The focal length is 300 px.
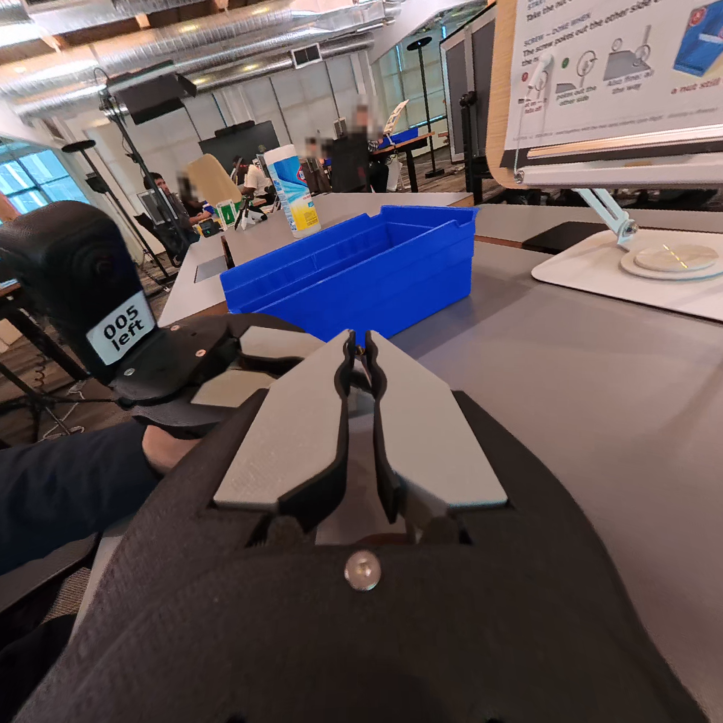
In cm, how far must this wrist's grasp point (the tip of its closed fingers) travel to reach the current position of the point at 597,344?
23.4

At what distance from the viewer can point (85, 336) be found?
0.16 m

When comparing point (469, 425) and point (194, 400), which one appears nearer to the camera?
point (469, 425)

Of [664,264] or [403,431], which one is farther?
[664,264]

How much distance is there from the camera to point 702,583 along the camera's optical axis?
0.13 meters

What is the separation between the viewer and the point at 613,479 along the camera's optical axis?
0.582 feet

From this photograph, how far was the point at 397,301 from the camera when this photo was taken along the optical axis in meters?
0.34

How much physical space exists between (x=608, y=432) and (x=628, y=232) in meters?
0.30

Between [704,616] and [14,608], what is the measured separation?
2.116 feet

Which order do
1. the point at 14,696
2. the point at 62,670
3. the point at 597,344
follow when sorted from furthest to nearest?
the point at 14,696, the point at 597,344, the point at 62,670

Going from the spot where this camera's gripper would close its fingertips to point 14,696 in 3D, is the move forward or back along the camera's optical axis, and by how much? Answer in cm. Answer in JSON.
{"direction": "forward", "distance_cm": 13.2}

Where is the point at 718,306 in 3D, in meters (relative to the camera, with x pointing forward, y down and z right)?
(0.255, -0.046, 0.301)

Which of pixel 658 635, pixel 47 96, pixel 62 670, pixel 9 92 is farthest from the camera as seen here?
pixel 47 96

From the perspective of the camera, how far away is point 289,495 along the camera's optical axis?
6.5cm

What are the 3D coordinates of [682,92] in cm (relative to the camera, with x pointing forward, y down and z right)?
(20.2, -17.9, 21.4)

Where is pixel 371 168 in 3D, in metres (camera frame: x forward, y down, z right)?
(4.210, -2.678, 0.144)

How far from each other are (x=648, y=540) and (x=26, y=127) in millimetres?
7716

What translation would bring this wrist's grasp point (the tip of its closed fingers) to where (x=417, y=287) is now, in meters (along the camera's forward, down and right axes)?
(0.191, -0.069, 0.064)

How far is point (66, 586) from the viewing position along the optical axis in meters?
0.95

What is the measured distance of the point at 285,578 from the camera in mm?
49

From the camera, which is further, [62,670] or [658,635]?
[658,635]

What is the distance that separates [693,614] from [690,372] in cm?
16.6

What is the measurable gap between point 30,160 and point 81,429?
597.9cm

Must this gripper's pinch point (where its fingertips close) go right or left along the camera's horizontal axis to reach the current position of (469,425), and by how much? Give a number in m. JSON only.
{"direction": "right", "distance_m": 0.030}

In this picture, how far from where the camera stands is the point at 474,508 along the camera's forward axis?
6.3cm

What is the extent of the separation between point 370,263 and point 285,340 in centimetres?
15.0

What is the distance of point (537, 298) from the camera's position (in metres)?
0.35
